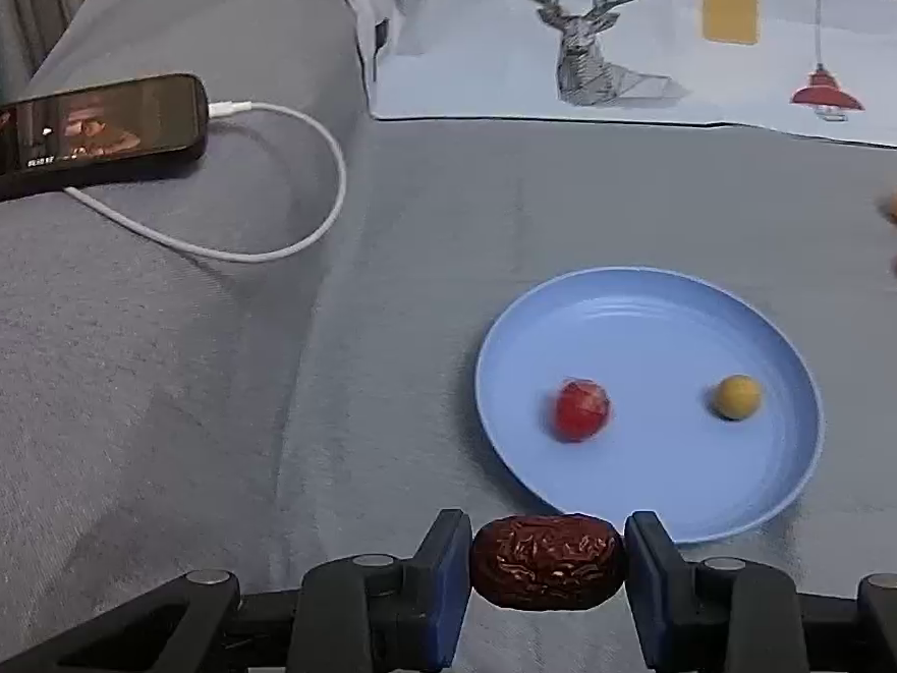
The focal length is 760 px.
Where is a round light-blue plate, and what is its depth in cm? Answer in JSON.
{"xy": [677, 482], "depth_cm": 40.4}
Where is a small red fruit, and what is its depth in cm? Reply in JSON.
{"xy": [580, 408], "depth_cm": 40.5}
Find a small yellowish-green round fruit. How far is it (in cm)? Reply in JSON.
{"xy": [738, 398], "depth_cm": 42.6}
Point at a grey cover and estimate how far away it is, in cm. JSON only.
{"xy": [117, 380], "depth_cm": 25.6}
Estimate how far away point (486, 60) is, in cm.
68.6
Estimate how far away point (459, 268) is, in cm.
51.3
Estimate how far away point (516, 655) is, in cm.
33.8
